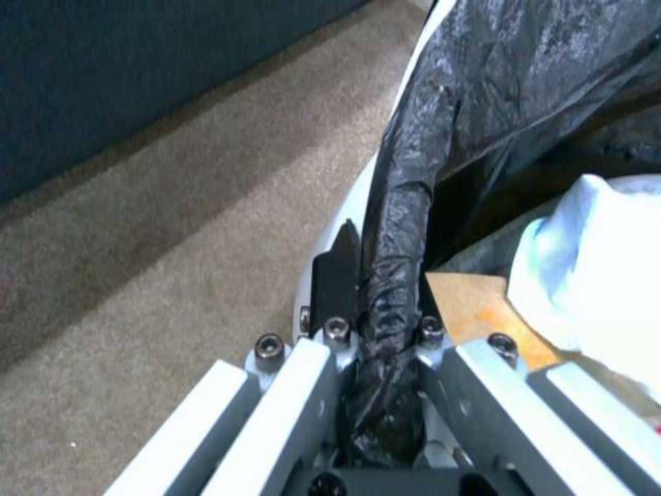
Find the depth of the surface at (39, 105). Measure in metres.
Around 0.191 m
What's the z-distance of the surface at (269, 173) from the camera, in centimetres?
Around 48.8 cm
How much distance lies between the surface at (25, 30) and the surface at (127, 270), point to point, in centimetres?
Around 26.2 cm
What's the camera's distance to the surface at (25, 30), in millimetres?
Around 167 mm
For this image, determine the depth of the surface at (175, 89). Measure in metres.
Around 0.251 m
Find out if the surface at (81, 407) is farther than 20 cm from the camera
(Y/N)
Y
